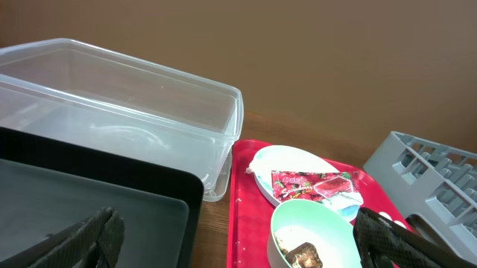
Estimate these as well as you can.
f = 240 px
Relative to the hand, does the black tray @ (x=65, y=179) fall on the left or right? Going by the photo, left.
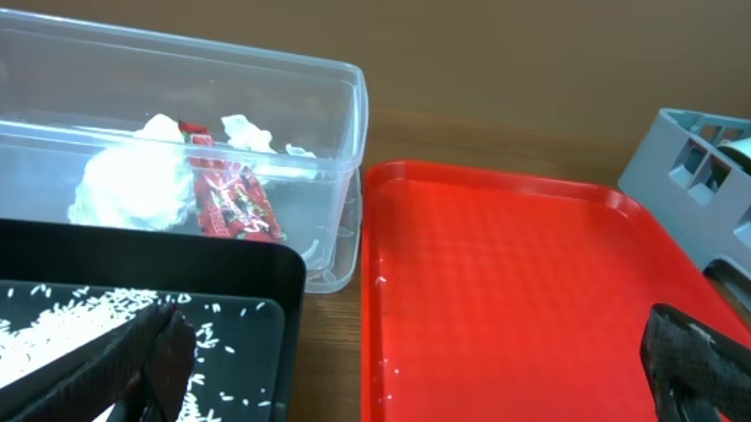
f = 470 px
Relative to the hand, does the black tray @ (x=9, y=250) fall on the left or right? Going by the photo, left.
